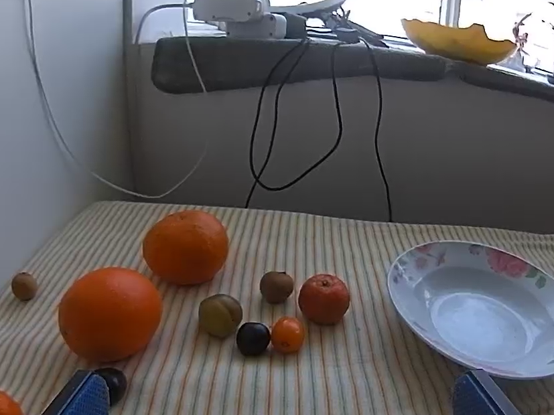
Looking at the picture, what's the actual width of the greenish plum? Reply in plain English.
Somewhere near 1.2in.

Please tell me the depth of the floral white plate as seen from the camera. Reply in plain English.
It's roughly 12.6in from the lens.

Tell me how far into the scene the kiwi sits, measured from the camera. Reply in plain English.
Close to 13.1in.

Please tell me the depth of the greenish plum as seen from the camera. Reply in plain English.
The depth is 11.5in.

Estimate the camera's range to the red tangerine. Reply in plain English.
12.0in, roughly.

